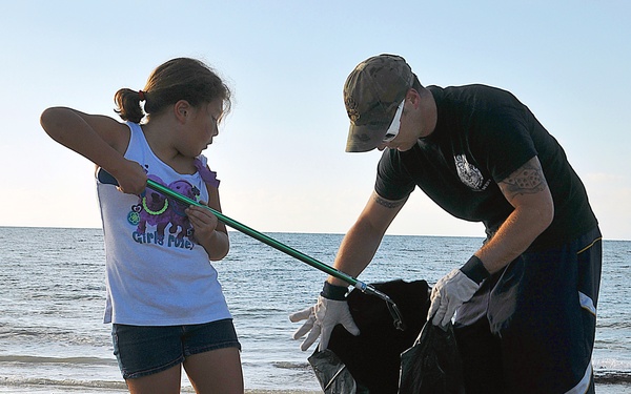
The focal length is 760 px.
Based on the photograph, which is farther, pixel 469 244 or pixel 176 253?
pixel 469 244

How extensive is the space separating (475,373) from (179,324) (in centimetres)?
110

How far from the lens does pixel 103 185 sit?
2.29m

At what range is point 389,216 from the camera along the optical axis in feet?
9.91

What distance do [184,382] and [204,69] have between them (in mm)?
3540

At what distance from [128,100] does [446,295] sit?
3.89 ft

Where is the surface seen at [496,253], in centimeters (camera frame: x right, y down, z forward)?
(57, 18, 237)

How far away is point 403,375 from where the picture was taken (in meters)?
2.58

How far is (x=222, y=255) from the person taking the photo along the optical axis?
245 centimetres

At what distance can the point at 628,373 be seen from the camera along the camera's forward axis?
641 centimetres

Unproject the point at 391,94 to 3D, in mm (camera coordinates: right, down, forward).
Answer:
(248, -335, 2455)

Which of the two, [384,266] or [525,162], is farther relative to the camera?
[384,266]

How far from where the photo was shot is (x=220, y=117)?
248 cm

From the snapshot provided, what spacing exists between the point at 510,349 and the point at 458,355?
181mm

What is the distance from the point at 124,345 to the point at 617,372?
531 centimetres

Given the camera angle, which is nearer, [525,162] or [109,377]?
[525,162]

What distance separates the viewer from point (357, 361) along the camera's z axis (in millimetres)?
2969

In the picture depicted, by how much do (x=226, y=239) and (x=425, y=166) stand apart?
2.53 feet

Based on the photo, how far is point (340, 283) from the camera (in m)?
2.92

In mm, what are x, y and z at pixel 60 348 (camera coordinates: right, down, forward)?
(-2490, 1479, 7379)

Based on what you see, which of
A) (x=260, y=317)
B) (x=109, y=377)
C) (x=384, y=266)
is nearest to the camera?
(x=109, y=377)

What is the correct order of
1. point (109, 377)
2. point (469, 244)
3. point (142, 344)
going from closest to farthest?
point (142, 344) → point (109, 377) → point (469, 244)

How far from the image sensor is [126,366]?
2285mm
